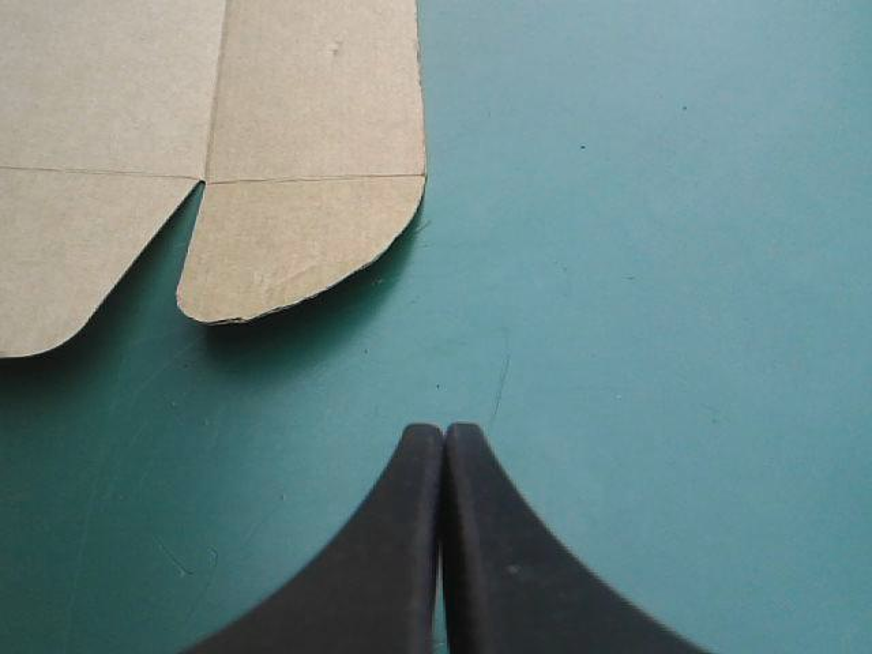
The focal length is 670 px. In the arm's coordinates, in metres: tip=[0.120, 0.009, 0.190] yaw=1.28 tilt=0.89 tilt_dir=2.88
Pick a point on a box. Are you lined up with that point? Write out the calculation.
Box: pixel (301, 244)
Spot straight below the gripper: (444, 570)
Error right in the picture ~ -0.059 m
Error up in the picture ~ 0.122 m
Picture right, in the arm's axes = (cos(yaw), sin(yaw)) = (cos(1.28), sin(1.28)) = (0.287, 0.958)
Picture up, in the arm's axes = (-sin(yaw), cos(yaw)) = (-0.958, 0.287)
Move = error right * picture right + error up * picture up = -0.059 * (0.287, 0.958) + 0.122 * (-0.958, 0.287) = (-0.134, -0.022) m
New position = tip + move = (0.120, 0.009) + (-0.134, -0.022) = (-0.014, -0.013) m
Length of the move = sqrt((-0.134)**2 + (-0.022)**2) = 0.136 m
Lined up (within 0.02 m)? 0.136 >= 0.02, so no
